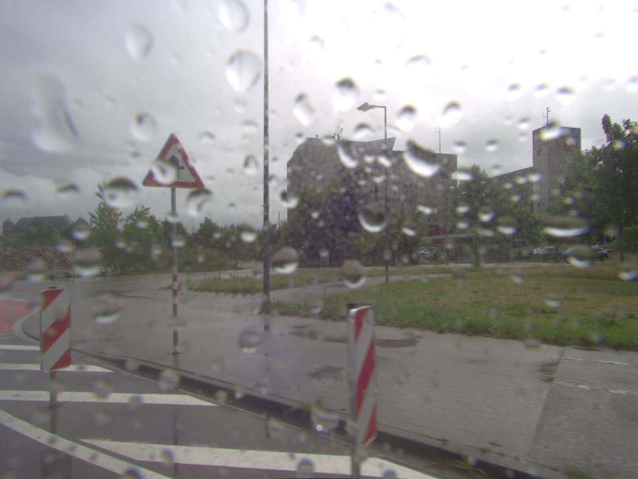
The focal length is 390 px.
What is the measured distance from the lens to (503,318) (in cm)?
689

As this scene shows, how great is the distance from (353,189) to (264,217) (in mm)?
15439

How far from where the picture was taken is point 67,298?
12.6 ft

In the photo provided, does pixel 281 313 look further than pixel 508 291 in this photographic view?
No

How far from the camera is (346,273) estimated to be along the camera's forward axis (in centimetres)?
2225

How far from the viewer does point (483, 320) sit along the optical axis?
6.59m

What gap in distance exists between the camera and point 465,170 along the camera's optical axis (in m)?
29.2

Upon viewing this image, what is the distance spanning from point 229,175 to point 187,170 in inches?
22.6

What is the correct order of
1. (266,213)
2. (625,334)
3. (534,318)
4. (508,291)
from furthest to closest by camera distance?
(508,291)
(266,213)
(534,318)
(625,334)

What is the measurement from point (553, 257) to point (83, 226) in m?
46.0

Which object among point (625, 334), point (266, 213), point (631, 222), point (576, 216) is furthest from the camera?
point (576, 216)

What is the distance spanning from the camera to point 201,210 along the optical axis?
590 cm

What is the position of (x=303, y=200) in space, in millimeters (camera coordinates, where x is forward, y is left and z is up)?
(41121, 1642, 3901)

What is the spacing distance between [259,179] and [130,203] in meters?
1.75

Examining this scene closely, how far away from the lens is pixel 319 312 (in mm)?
8318

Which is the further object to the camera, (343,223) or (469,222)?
(469,222)

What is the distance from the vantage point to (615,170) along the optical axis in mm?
16816

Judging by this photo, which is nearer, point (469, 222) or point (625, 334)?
point (625, 334)

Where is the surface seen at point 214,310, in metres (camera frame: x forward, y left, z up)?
(9.16, 2.46, -1.60)

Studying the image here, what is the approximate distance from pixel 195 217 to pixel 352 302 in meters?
5.16

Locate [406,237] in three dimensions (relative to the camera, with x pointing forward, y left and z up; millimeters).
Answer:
(39050, -8632, 161)

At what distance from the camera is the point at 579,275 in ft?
59.6

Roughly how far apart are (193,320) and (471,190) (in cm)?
2450
